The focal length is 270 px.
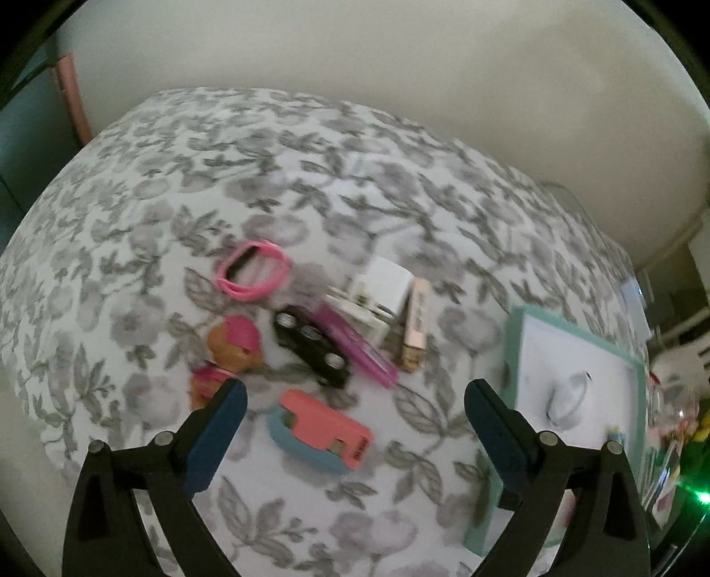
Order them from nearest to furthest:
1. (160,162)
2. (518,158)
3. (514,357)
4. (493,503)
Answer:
(493,503)
(514,357)
(160,162)
(518,158)

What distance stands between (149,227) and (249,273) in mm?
151

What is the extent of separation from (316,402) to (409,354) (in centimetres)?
7.7

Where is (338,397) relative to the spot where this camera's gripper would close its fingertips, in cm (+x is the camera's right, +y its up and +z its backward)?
(-1.1, -3.5, -6.6)

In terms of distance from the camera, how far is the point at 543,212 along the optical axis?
13.35 inches

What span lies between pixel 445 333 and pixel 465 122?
396mm

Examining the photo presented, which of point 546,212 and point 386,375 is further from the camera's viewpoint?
point 546,212

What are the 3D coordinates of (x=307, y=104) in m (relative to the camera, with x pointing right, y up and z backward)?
(-0.082, 0.352, -0.381)

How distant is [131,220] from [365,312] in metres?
0.302

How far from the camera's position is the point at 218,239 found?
24.0cm

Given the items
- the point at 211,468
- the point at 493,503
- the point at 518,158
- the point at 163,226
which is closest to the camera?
the point at 211,468

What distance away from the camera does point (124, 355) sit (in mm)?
178

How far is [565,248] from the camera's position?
12.32 inches

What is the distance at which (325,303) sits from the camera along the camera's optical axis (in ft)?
0.615

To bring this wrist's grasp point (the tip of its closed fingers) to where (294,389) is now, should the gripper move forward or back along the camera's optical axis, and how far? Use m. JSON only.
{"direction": "forward", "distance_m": 0.047}

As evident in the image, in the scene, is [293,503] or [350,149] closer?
[293,503]

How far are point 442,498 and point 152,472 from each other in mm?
205

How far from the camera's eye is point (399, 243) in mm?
264

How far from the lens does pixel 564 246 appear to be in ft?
1.035

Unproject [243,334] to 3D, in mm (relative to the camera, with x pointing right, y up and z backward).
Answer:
(-75, -20, -174)

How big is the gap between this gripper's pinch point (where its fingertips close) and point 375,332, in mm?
69

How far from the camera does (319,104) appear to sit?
15.11 inches

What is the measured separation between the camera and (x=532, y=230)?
0.312m

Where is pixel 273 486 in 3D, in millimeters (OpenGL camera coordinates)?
(-59, -131, -160)

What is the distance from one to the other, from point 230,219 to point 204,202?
48 millimetres

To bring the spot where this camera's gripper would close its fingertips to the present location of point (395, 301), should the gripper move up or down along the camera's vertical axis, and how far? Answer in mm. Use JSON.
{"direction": "up", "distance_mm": 37}

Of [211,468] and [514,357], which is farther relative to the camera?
[514,357]
